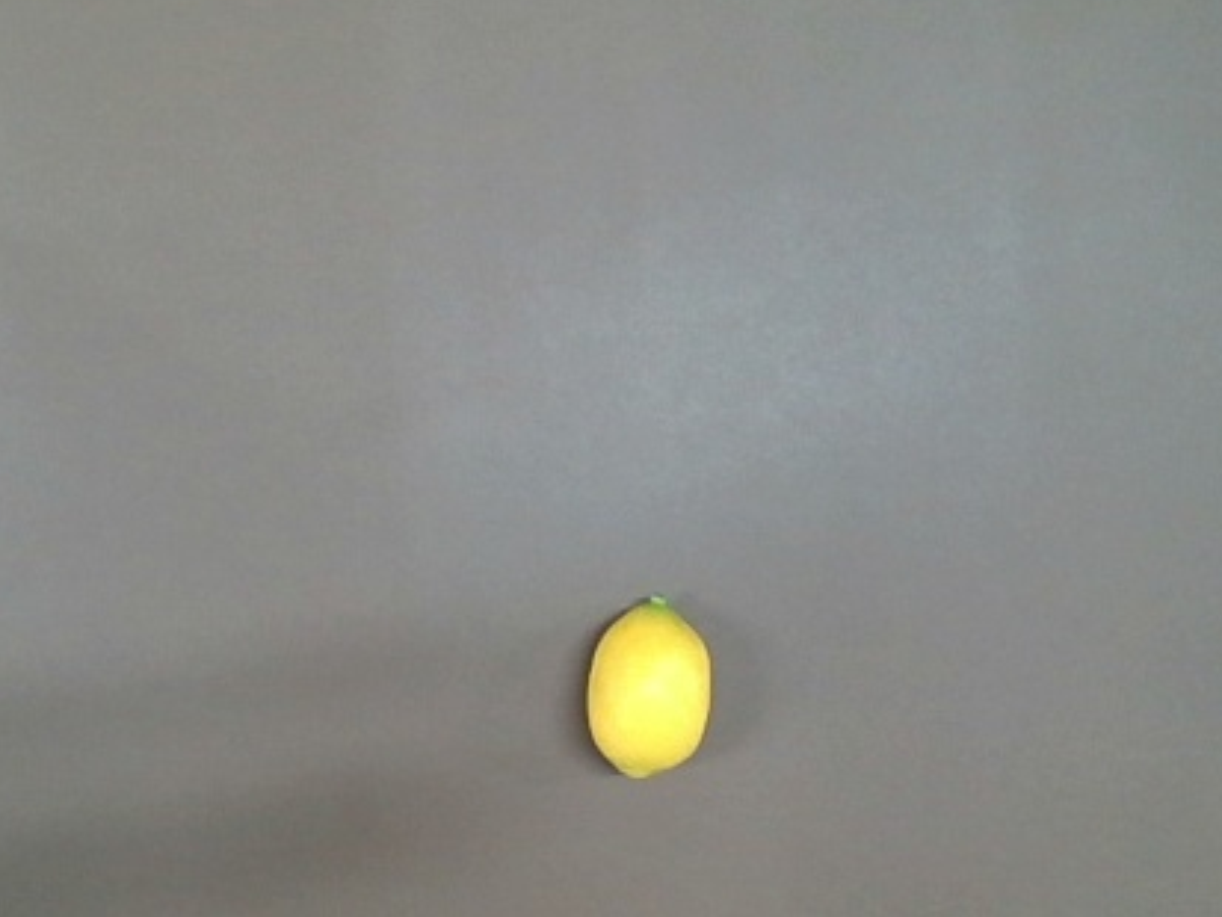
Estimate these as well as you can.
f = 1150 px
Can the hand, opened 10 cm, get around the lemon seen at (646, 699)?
Yep
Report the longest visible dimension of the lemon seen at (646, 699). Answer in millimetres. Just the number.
88
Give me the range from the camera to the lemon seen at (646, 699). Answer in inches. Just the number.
22.3
